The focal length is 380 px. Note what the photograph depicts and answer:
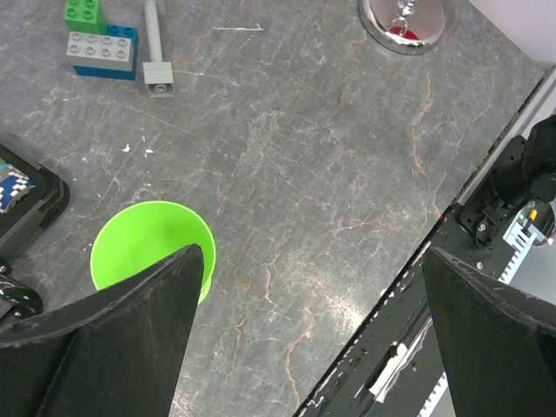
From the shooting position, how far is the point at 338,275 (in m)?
0.461

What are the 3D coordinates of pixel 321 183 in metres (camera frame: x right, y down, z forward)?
(0.058, -0.033, 0.491)

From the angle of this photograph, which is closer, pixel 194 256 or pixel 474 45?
pixel 194 256

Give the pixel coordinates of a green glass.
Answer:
[145, 247]

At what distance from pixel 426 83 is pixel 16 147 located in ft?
1.794

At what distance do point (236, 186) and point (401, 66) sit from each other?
324mm

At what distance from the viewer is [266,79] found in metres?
0.520

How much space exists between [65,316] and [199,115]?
0.431m

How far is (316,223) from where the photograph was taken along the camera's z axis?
47.5 cm

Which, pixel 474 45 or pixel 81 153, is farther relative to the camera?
pixel 474 45

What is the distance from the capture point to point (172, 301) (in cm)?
12.1

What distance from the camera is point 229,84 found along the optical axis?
0.510 meters

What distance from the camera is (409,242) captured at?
48.8 centimetres

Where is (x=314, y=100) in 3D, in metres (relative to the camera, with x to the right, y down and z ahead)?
(0.051, -0.151, 0.524)

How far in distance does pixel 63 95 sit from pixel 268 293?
336 millimetres

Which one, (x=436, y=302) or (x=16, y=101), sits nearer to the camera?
(x=436, y=302)

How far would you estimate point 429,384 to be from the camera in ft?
1.431

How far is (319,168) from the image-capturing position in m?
0.496
